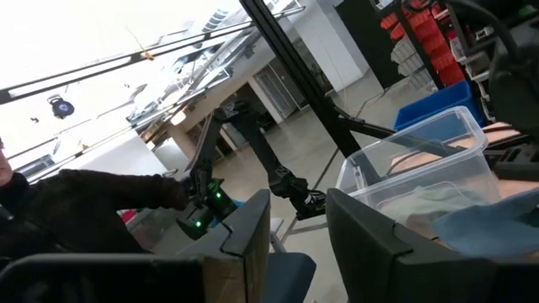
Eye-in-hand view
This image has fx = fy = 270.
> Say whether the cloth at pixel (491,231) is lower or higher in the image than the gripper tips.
lower
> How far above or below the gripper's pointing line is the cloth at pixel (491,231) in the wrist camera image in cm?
down by 18.0
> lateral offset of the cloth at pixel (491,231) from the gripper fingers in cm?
right by 30.1
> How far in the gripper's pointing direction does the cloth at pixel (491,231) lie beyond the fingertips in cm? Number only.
22.1
